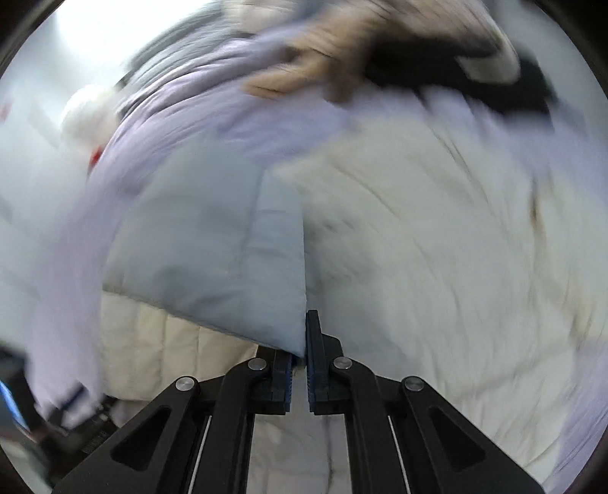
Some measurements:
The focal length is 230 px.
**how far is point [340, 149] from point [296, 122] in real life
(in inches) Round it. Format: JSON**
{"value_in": 6}

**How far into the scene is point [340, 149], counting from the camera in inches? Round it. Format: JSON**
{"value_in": 8}

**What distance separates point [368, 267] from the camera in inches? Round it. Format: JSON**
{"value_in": 6}

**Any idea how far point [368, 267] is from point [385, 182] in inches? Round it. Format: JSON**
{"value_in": 3}

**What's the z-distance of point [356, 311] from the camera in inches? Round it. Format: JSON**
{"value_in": 6}

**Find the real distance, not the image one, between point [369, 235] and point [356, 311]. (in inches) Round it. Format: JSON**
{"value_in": 2}

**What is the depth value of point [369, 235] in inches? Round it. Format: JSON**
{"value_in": 7}

